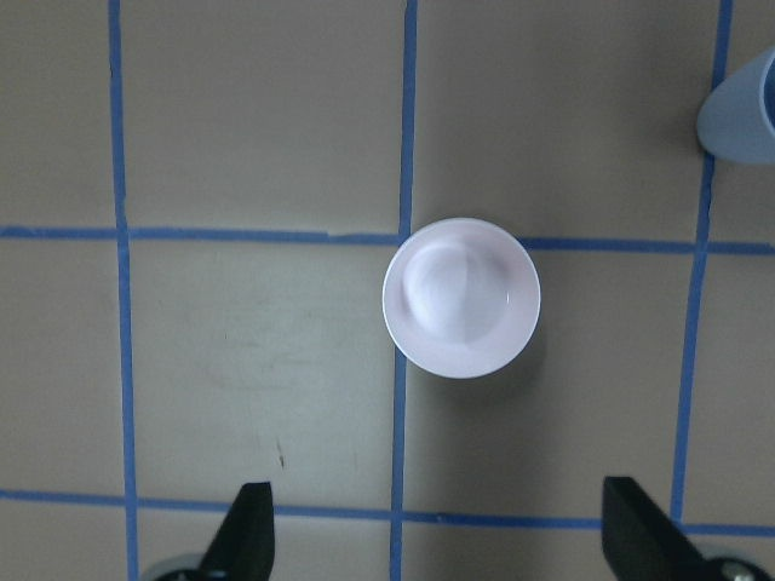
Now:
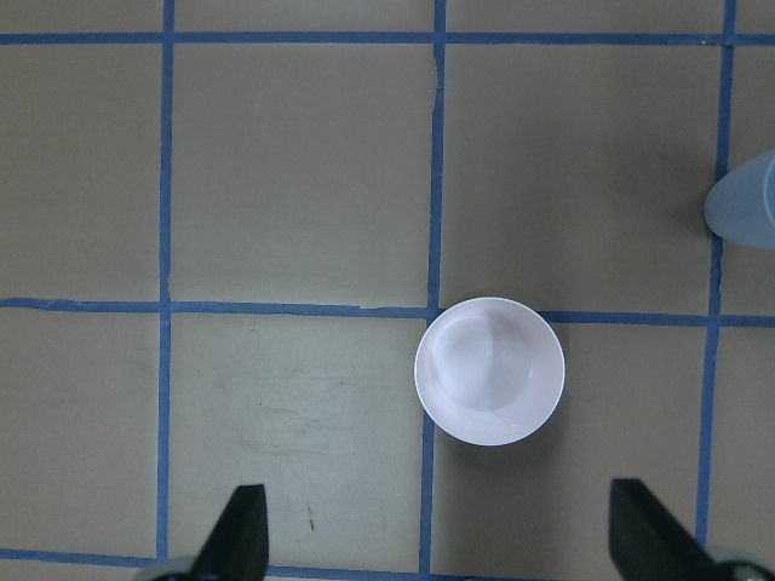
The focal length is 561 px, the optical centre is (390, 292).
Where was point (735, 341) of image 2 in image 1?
[722, 271]
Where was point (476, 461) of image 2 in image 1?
[450, 395]
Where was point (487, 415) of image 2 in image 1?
[461, 348]
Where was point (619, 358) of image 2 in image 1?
[600, 288]
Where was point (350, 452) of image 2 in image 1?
[319, 387]
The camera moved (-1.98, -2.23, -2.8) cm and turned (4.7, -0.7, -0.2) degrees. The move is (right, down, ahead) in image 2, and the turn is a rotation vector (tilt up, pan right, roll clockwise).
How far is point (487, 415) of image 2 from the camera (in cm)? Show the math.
In image 1: (461, 348)
Lens distortion: small
Without the rotation = (461, 348) rotated by (-4.7, 0.7, 0.2) degrees = (469, 395)
Disparity in y = 395 - 415 = -20 px
Pixels from centre = 395 - 292 = 103 px
Depth = (focal length · move down - pixels from centre · move ahead) / disparity = (561 · (-2.23) - 103 · (-2.8)) / (-20) = (-1251.03 - (-288.4)) / (-20) = -962.63 / (-20) = 48.1 cm
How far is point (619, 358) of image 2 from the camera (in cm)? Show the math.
In image 1: (600, 288)
Lens distortion: small
Without the rotation = (600, 288) rotated by (-4.7, 0.7, 0.2) degrees = (608, 335)
Disparity in y = 335 - 358 = -23 px
Pixels from centre = 335 - 292 = 43 px
Depth = (focal length · move down - pixels from centre · move ahead) / disparity = (561 · (-2.23) - 43 · (-2.8)) / (-23) = (-1251.03 - (-120.4)) / (-23) = -1130.63 / (-23) = 49.2 cm
